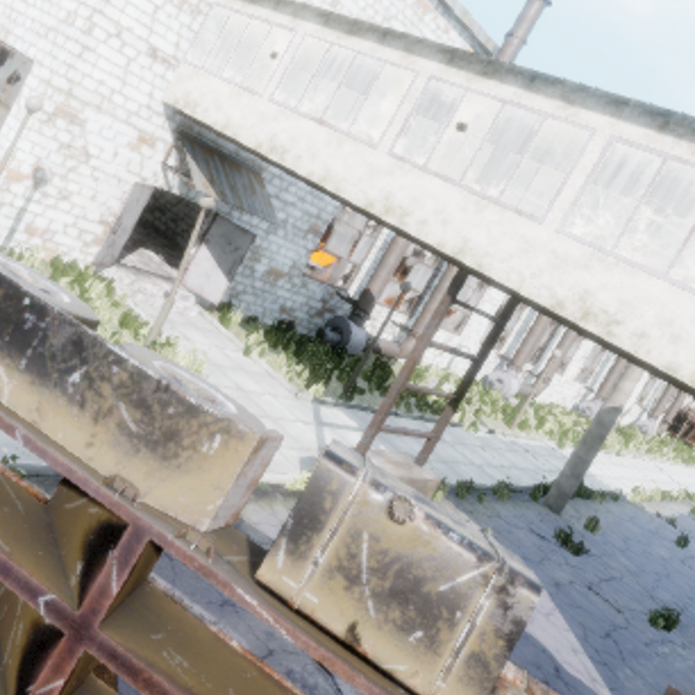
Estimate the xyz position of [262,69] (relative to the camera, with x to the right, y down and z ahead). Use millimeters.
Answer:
(-2870, -9491, 23367)

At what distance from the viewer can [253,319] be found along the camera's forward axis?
21.8 m

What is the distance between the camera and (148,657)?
4443 millimetres

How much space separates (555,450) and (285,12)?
21339 millimetres

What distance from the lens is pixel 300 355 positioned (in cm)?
2067

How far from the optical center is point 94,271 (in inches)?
667

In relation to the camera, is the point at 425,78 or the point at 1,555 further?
the point at 425,78

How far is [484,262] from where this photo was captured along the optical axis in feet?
36.2

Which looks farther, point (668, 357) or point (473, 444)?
point (473, 444)

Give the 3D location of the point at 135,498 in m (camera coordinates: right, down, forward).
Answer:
(-1.29, 0.88, 4.47)

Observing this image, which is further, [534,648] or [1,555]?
[534,648]

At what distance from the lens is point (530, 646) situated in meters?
12.3

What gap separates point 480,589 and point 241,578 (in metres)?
1.34

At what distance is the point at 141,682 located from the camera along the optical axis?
4339 millimetres

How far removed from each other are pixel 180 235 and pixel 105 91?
9859 millimetres

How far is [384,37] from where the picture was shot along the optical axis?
12.5 metres

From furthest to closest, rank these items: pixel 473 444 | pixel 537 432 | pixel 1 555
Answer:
pixel 537 432 > pixel 473 444 > pixel 1 555

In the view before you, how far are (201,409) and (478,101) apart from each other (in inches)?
492

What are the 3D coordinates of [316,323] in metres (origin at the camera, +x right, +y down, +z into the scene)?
(-1.11, -0.93, 24.60)

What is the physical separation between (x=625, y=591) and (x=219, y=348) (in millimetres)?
10245

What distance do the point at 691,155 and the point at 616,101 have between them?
1.28 m

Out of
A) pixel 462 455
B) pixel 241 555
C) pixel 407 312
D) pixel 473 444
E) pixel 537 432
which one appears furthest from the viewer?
pixel 537 432

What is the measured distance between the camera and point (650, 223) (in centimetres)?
1333
